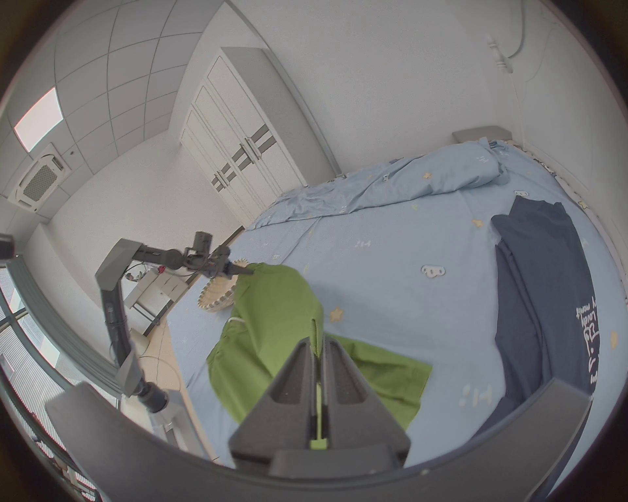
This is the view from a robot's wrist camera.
What depth does the camera see the spot at pixel (462, 309) at? [metres]
Answer: Somewhere near 0.23 m.
What's the 3D distance the spot at pixel (348, 146) to the spot at pixel (160, 291)? [metres]
Answer: That's roughly 3.79 m.
Farther one, the spot at pixel (420, 269) or the spot at pixel (160, 291)?
Answer: The spot at pixel (160, 291) is further away.
Please verify whether the lens is less than 0.4 m from the spot at pixel (413, 356). Reply YES or NO.
Answer: YES
How far is the spot at pixel (270, 157) to the spot at pixel (420, 269)? [metres]
Answer: Roughly 1.51 m in a straight line.
If I drew a straight line from the spot at pixel (413, 356) to the spot at pixel (346, 138), how long would it be? [metres]
Answer: About 1.75 m apart.
